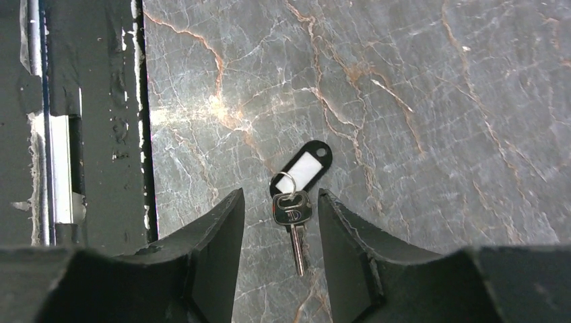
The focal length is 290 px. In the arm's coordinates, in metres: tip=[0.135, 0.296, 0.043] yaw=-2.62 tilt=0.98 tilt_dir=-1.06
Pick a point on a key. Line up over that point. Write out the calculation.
Key: pixel (292, 211)
Going straight down, the gripper lands at: (280, 194)
Offset right in the picture ~ 0.008 m
Offset up in the picture ~ -0.010 m
Picture right, in the arm's axes = (cos(yaw), sin(yaw)) = (cos(-2.62), sin(-2.62)) = (-0.867, -0.498)
Picture up, in the arm's axes = (-sin(yaw), cos(yaw)) = (0.498, -0.867)
Move = offset right * picture right + offset up * picture up = 0.008 * (-0.867, -0.498) + (-0.010) * (0.498, -0.867) = (-0.012, 0.005) m
Target = tip + move = (0.135, 0.296) + (-0.012, 0.005) = (0.123, 0.301) m
Distance to move = sqrt((-0.012)**2 + 0.005**2) = 0.013 m
Lined up before the move (within 0.02 m)? 0.013 < 0.02, so yes
